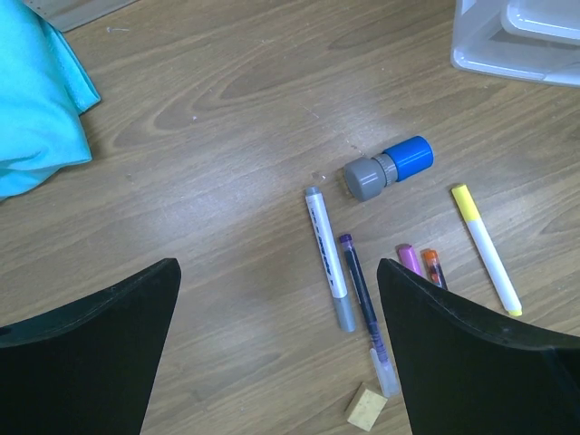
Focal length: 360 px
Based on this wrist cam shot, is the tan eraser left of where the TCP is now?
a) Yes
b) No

b

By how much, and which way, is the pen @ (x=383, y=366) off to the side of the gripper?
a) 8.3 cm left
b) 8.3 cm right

b

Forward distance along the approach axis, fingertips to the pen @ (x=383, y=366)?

1.5 cm

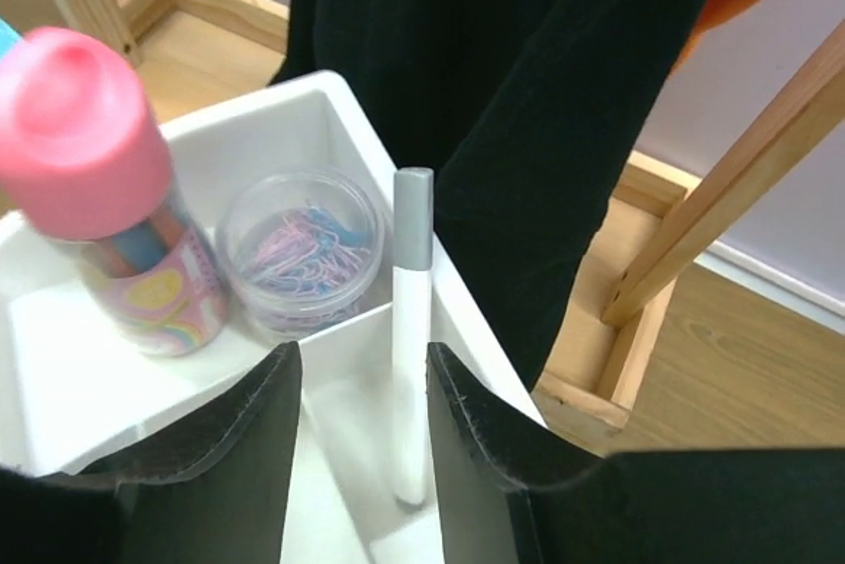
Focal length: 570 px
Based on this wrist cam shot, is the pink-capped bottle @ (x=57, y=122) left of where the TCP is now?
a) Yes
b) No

a

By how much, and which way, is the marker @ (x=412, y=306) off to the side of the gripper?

1.5 cm right

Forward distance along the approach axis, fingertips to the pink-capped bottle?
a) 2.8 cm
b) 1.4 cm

a

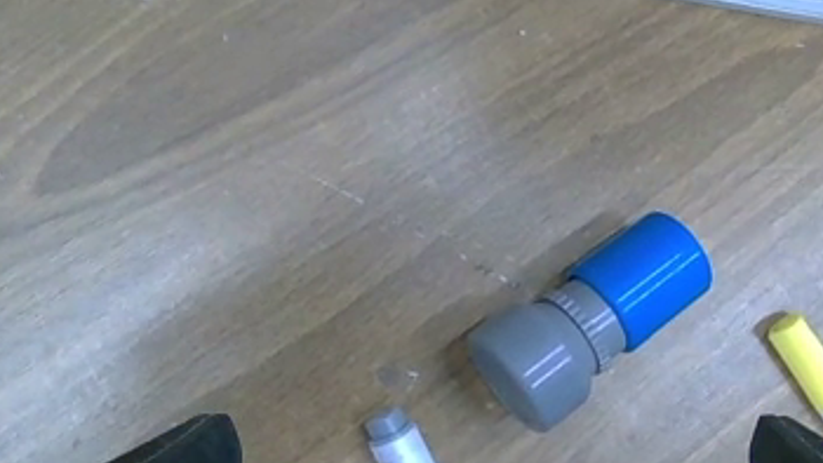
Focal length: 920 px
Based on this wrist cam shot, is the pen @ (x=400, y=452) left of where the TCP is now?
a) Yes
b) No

a

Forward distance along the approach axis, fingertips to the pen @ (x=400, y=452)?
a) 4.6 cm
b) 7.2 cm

a

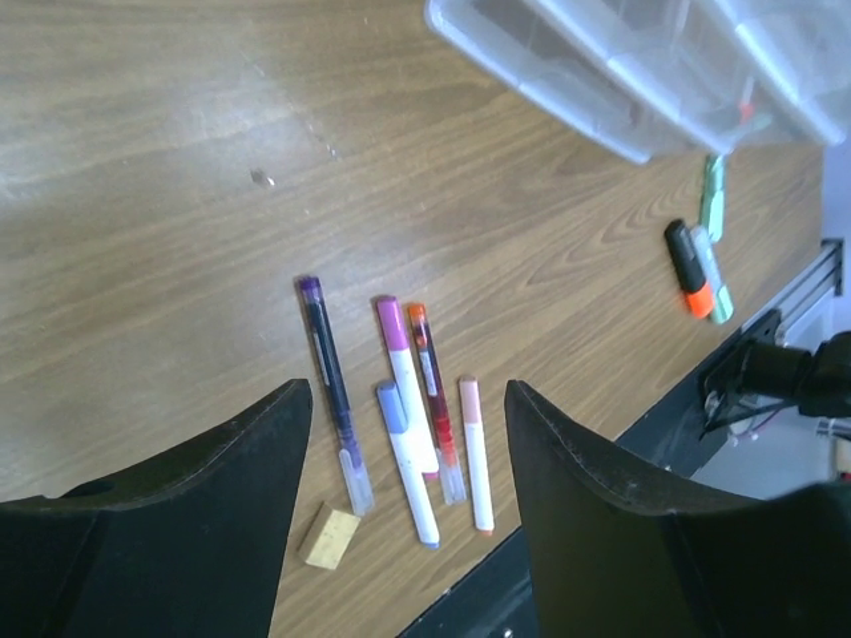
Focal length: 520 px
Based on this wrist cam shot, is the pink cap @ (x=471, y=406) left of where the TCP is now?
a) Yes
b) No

b

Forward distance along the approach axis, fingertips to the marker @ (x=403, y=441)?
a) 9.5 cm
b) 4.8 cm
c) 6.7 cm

c

